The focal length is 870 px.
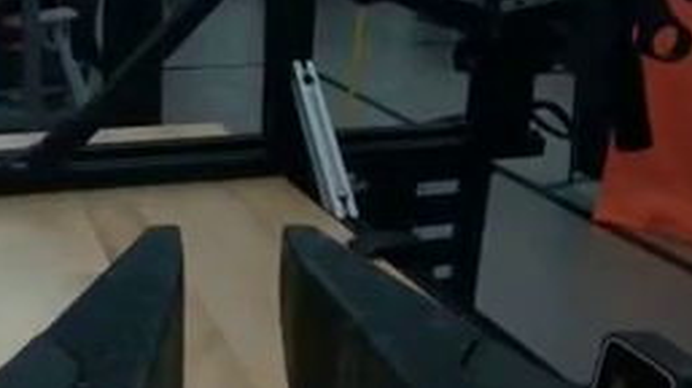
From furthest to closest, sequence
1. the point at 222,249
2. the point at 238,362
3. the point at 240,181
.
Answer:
the point at 240,181
the point at 222,249
the point at 238,362

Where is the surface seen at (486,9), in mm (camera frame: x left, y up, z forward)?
(-126, 173, 843)

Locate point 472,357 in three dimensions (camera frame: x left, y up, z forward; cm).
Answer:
(-1.0, -1.3, 7.6)

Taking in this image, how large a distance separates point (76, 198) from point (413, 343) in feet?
2.213

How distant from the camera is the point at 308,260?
0.097m

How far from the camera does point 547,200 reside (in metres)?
3.385

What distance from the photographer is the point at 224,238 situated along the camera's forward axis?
26.12 inches

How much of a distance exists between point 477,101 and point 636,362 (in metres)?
0.470

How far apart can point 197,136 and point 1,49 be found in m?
2.347

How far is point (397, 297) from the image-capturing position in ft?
0.287

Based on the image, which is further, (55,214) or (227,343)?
(55,214)

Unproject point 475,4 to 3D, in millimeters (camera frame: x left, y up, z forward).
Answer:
(-117, 179, 847)

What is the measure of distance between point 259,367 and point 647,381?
0.634 feet

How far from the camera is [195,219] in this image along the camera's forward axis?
692mm

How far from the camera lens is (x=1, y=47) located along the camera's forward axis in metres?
2.946

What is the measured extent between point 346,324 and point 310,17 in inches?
27.87

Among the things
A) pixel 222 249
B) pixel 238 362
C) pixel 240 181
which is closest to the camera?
pixel 238 362

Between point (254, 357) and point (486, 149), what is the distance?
0.458m

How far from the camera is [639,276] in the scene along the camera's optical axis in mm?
2833

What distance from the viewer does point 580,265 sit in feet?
9.438

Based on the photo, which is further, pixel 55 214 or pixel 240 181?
pixel 240 181

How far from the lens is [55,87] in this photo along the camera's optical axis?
10.071 ft
